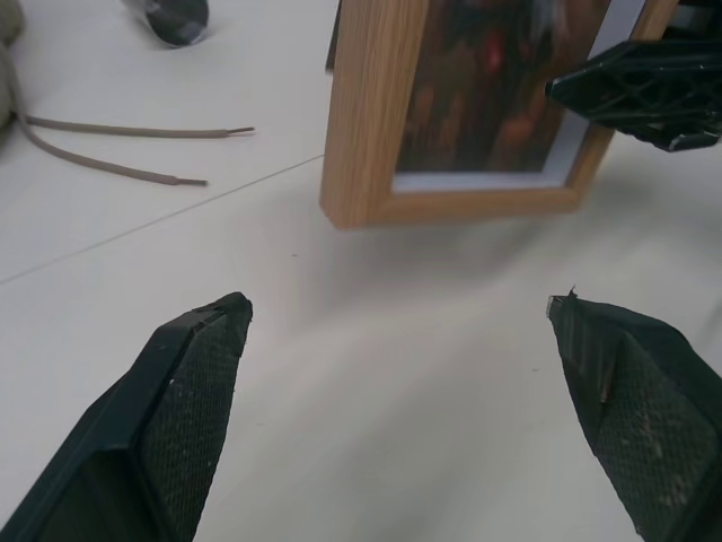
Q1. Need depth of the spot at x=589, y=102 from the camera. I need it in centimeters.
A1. 16.8 cm from the camera.

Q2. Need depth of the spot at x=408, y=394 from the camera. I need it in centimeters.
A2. 19.5 cm from the camera.

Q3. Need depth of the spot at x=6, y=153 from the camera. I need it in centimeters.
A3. 28.9 cm from the camera.

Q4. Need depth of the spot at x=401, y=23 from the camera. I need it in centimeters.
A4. 13.1 cm from the camera.

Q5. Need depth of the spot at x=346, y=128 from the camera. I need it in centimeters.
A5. 15.2 cm from the camera.

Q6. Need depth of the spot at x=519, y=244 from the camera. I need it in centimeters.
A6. 26.0 cm from the camera.

